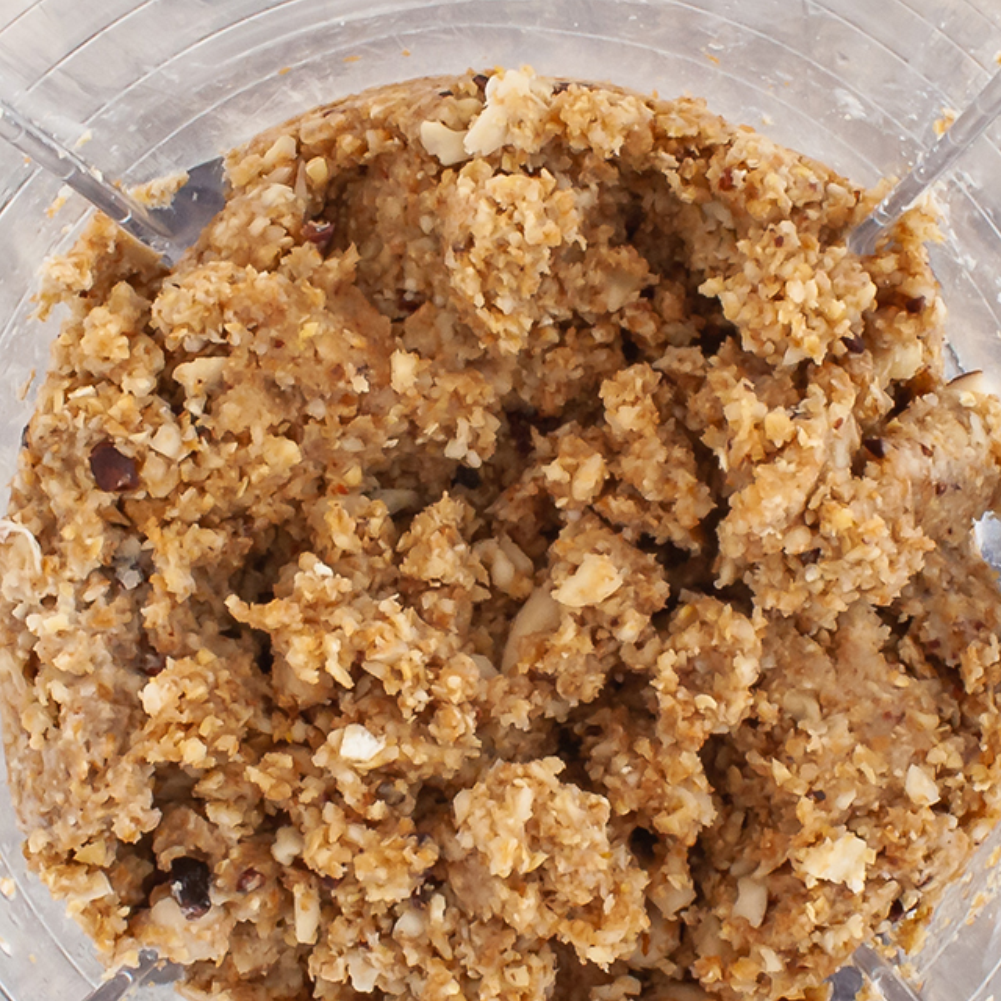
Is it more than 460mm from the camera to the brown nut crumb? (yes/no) No.
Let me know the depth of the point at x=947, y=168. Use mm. 242mm.
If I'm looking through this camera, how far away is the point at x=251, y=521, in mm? 226mm.
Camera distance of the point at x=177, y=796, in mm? 229mm.
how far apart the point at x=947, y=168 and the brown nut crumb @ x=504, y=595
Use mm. 63mm.
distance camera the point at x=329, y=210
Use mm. 237mm.
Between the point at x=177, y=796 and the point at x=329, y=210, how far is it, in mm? 58mm.
